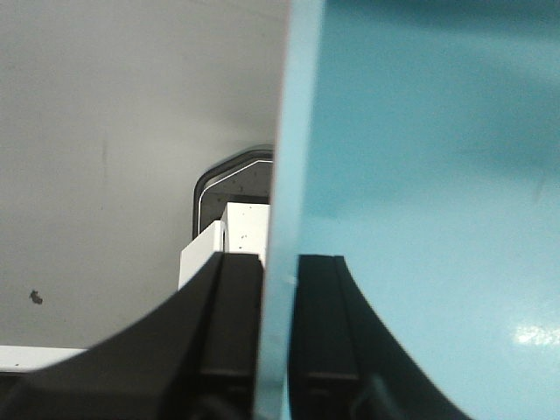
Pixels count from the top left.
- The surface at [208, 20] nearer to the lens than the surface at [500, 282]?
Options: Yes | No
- No
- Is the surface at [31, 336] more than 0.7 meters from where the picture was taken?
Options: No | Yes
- Yes
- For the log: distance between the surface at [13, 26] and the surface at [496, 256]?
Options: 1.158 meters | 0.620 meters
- 1.158 meters
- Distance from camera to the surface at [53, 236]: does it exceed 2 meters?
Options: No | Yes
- No
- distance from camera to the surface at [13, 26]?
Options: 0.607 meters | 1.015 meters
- 1.015 meters
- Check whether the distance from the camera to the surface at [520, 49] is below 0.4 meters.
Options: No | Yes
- Yes
